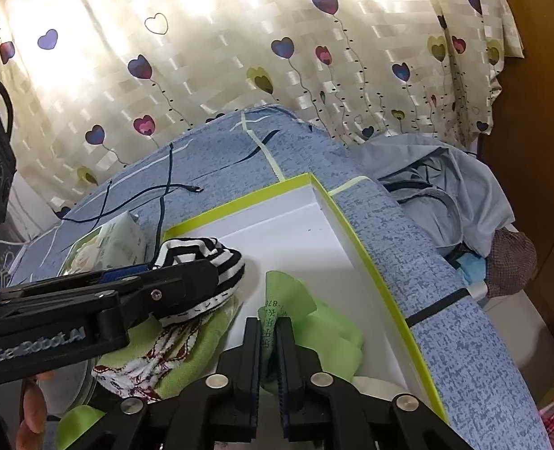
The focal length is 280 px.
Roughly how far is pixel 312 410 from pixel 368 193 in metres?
0.218

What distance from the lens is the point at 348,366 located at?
4.78 inches

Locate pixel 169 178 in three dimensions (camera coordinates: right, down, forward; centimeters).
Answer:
(-17.8, -8.1, 43.5)

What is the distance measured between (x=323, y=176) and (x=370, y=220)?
87 millimetres

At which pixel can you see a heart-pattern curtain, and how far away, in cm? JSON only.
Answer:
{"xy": [221, 45], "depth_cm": 48.4}

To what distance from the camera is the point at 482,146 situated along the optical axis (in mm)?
692

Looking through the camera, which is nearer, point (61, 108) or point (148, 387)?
point (148, 387)

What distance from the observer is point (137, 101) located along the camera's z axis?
1.668ft

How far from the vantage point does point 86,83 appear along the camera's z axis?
42.8 cm

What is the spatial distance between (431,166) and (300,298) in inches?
22.27

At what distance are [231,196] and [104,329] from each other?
0.270 metres

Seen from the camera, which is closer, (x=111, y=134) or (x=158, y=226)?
(x=158, y=226)

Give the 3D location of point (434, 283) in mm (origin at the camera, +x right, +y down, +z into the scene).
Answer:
(108, 37, 164)

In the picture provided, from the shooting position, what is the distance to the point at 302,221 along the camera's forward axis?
0.251 m

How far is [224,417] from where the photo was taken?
61 mm

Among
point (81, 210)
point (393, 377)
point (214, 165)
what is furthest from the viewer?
point (81, 210)

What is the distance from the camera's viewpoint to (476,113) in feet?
1.879

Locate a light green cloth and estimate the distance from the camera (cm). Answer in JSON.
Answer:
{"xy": [311, 329], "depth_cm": 13.0}

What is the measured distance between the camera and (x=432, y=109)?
607 millimetres
